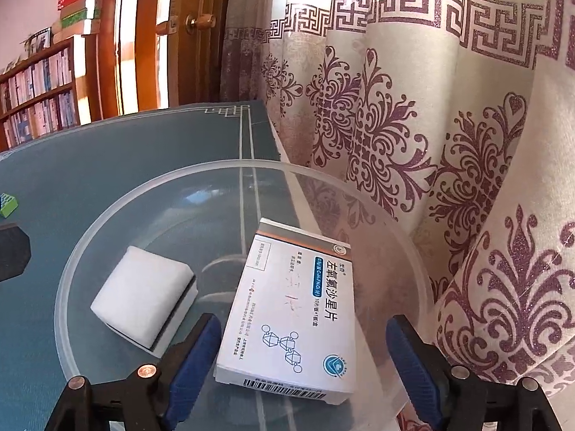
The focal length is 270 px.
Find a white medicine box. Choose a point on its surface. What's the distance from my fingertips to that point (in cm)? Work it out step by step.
Where the fingertips would meet: at (303, 319), depth ≈ 12.9 cm
White medicine box: at (288, 320), depth ≈ 12.2 cm
Ahead = object depth - fingertip depth = 12.2 - 12.9 = -0.7 cm
Right of the fingertips ≈ -0.7 cm
Down from the fingertips ≈ -0.1 cm
Straight-line distance = √(ahead² + right² + down²) = √((-0.7)² + (-0.7)² + (-0.1)²) = 1.0 cm
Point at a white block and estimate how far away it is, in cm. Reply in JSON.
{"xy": [141, 294], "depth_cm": 12.1}
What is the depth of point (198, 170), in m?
0.21
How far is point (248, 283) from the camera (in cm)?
13.2
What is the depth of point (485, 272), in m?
0.09
